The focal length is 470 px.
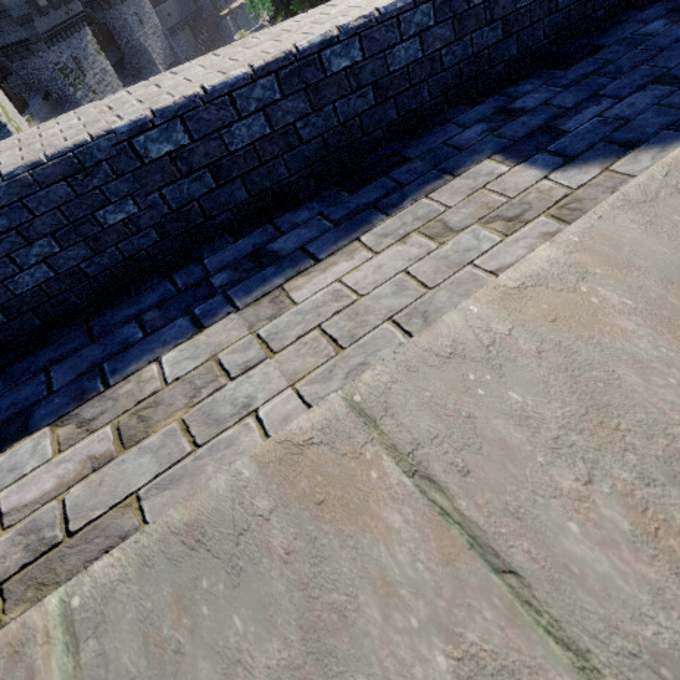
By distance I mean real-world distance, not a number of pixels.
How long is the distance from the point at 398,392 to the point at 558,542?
1.32ft

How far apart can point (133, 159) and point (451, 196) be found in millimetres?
2219

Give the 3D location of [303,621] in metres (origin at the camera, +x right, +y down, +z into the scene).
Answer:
(-0.05, 0.42, 0.74)

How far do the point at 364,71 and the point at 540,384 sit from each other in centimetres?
369

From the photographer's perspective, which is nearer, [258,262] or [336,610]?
[336,610]

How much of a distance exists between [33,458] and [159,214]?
181 cm

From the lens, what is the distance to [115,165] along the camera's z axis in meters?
3.31

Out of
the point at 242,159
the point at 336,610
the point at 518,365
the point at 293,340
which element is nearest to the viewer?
the point at 336,610

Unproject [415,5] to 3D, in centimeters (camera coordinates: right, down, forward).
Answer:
(63, -273, 367)

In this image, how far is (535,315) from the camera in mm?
989

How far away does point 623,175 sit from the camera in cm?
289

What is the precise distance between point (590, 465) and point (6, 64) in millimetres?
55719

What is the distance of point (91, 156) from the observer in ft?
10.6

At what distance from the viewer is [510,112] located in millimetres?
3979

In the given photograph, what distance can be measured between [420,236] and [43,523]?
101 inches

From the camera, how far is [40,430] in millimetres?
2930

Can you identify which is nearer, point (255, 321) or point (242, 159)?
point (255, 321)

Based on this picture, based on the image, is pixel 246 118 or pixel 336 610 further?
pixel 246 118

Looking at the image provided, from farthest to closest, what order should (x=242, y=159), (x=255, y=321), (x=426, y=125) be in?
(x=426, y=125) > (x=242, y=159) > (x=255, y=321)

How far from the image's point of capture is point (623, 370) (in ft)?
2.74

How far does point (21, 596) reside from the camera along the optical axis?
224cm

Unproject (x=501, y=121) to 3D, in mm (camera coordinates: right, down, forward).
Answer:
(1415, -1913, 3899)

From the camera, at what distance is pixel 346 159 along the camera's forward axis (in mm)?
4098
